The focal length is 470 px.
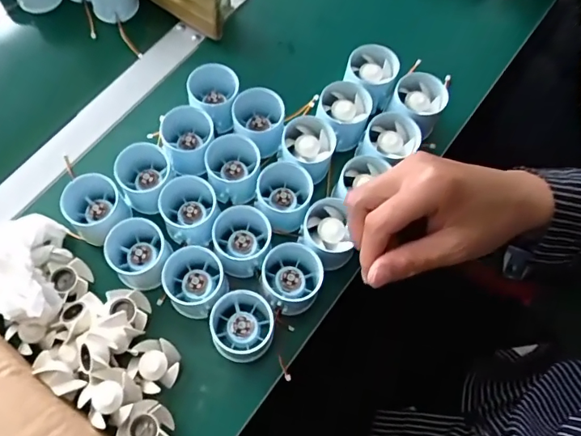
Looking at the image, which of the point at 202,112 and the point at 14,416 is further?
the point at 202,112

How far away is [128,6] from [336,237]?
0.379 meters

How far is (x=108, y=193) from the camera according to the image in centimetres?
45.2

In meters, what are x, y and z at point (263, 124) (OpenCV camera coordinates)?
(-0.028, -0.096, 0.484)

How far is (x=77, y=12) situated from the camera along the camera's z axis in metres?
0.586

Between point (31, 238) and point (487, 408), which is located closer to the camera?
point (31, 238)

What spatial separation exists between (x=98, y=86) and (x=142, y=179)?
0.354 metres

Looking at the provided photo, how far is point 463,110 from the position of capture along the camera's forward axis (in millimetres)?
847

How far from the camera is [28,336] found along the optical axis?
0.402 metres

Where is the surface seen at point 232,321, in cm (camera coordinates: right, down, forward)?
(-5.1, 9.1, 41.7)

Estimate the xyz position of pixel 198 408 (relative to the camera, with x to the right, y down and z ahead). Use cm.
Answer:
(-8.0, 16.5, 41.0)

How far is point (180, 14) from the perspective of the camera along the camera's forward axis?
549mm

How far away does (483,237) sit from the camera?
0.333 meters

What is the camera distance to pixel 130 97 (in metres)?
0.542

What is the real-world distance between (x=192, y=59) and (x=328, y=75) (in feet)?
1.211

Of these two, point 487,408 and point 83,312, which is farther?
point 487,408

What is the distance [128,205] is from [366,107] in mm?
256

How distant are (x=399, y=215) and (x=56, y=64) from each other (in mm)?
571

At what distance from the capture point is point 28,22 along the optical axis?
582 mm

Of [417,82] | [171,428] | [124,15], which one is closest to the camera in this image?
[171,428]

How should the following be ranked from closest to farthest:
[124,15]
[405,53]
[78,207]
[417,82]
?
[78,207] → [417,82] → [124,15] → [405,53]

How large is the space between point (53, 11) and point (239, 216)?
392 millimetres

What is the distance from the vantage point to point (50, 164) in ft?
1.594
